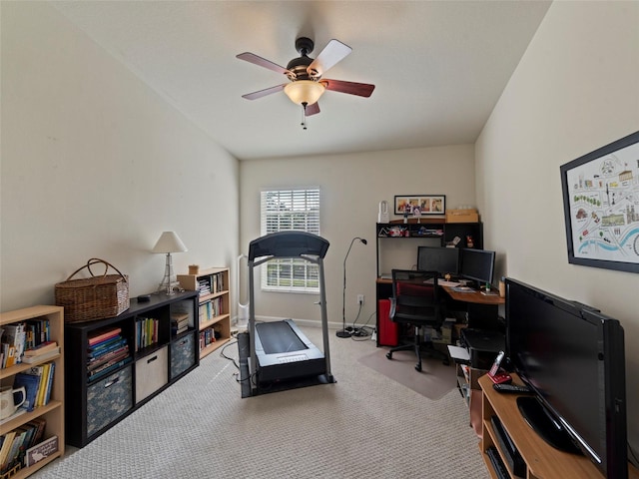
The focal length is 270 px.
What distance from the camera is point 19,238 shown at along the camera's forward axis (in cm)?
170

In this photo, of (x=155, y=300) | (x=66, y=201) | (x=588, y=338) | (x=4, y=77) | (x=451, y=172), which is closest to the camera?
(x=588, y=338)

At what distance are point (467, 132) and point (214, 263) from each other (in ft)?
12.7

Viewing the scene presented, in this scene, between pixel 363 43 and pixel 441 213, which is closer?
pixel 363 43

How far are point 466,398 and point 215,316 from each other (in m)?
2.93

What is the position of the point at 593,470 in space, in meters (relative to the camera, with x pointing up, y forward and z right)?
(-0.88, 1.02, 1.05)

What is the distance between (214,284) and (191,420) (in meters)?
1.70

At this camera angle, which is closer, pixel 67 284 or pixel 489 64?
pixel 67 284

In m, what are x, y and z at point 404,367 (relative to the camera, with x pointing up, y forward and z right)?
(-1.38, 2.88, 0.92)

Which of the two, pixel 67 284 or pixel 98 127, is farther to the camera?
pixel 98 127

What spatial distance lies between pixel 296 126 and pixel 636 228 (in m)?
3.07

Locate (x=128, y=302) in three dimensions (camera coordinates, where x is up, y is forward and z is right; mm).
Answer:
(-504, 2119, -1519)

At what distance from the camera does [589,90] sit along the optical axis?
1316 millimetres

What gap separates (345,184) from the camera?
13.8 feet

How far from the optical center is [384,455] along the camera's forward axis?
171 cm

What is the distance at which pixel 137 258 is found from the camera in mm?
2576

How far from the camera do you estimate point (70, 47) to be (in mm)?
1973

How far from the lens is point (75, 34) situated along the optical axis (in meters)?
2.00

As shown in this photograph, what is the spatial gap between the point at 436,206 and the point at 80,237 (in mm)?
4028

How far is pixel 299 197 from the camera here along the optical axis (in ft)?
14.5

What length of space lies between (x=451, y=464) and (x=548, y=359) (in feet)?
3.01

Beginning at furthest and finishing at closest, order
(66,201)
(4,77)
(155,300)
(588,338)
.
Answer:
(155,300) → (66,201) → (4,77) → (588,338)

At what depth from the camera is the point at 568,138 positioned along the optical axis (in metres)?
1.51
